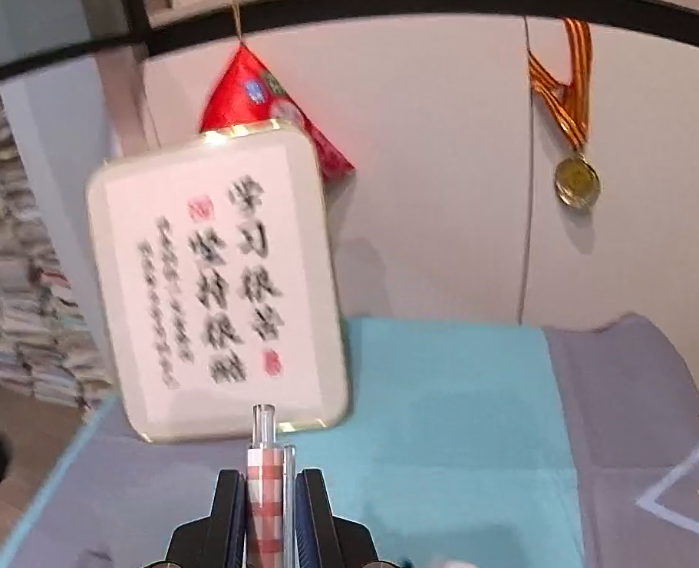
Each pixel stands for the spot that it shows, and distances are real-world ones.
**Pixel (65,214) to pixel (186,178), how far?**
47.2 cm.

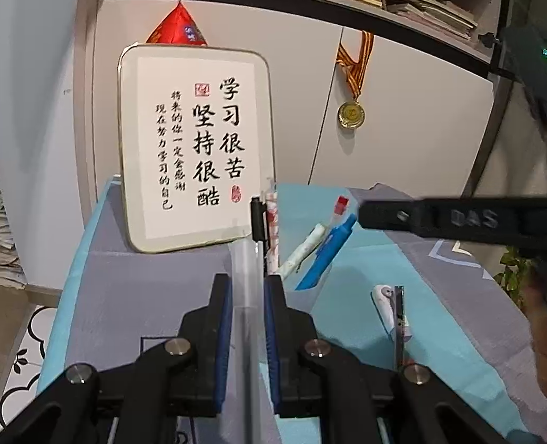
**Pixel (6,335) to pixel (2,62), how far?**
72.0 cm.

